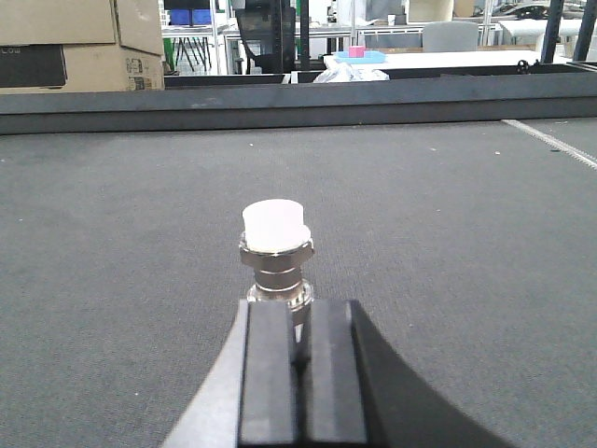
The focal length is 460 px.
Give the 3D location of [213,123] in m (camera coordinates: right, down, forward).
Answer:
(-0.165, -0.166, 0.899)

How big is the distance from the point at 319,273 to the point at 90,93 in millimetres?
663

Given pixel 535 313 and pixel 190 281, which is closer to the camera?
pixel 535 313

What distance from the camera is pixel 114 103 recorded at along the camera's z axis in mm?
873

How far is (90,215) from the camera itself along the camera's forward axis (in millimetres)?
558

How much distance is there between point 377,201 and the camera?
56.3cm

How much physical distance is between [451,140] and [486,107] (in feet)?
0.566

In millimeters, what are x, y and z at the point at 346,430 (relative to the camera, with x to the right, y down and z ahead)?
(8, 35, 72)

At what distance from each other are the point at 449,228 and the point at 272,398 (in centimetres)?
44.0

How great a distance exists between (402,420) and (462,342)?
0.930 ft

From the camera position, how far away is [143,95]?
86.8 centimetres

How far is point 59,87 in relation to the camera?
88.5cm

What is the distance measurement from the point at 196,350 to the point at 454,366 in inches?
7.08

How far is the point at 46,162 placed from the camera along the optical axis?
74.7 centimetres

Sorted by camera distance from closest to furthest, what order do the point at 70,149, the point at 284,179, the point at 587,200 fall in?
the point at 587,200, the point at 284,179, the point at 70,149

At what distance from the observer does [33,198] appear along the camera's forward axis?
612 mm

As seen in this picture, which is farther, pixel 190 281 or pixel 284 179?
pixel 284 179

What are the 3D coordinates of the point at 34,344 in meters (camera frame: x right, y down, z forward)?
(-0.197, 0.102, 0.349)

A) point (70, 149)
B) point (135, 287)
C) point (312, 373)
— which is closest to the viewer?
point (312, 373)

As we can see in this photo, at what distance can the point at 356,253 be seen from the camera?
447mm

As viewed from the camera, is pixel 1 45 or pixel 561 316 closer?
pixel 561 316

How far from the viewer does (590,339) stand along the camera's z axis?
1.049 feet

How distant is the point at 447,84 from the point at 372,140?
21.0cm
